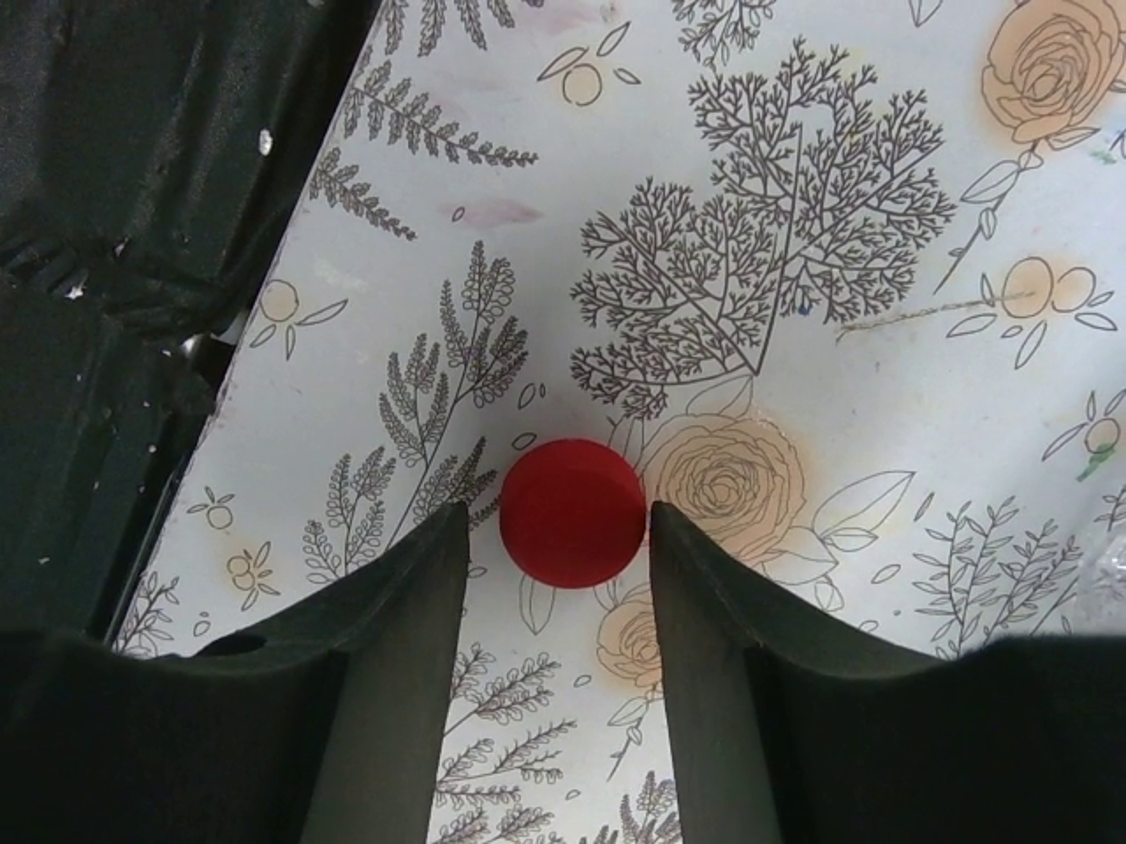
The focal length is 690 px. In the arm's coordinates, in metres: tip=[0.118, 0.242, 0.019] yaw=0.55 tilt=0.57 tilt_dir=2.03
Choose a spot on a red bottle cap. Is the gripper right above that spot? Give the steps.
Red bottle cap: at (572, 500)
Going straight down, the gripper lands at: (557, 518)
Error right in the picture ~ 0.003 m
Error up in the picture ~ 0.007 m
Picture right, in the arm's axes = (cos(yaw), sin(yaw)) = (cos(0.55), sin(0.55)) = (0.853, 0.523)
Picture up, in the arm's axes = (-sin(yaw), cos(yaw)) = (-0.523, 0.853)
Move = error right * picture right + error up * picture up = 0.003 * (0.853, 0.523) + 0.007 * (-0.523, 0.853) = (-0.001, 0.008) m
Goal = tip + move = (0.118, 0.242) + (-0.001, 0.008) = (0.117, 0.250) m
Length of the move = sqrt((-0.001)**2 + 0.008**2) = 0.008 m
Lined up (within 0.02 m)? 0.008 < 0.02, so yes
